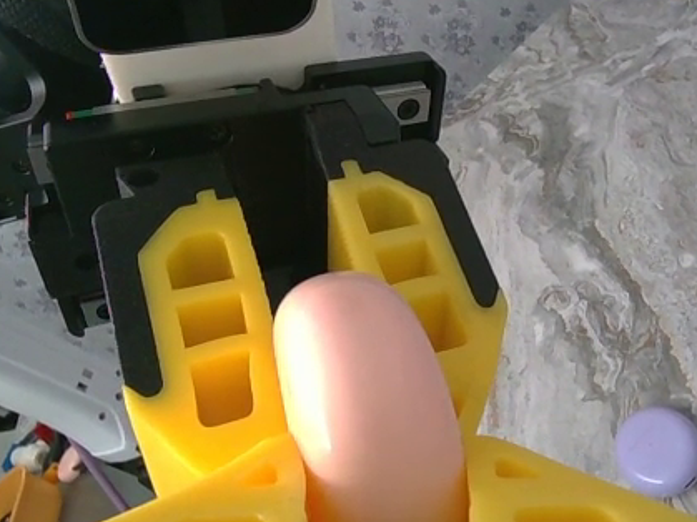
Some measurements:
my fingertips and the lilac earbud at (x=661, y=448): how far apart, in cm?
31.8 centimeters.
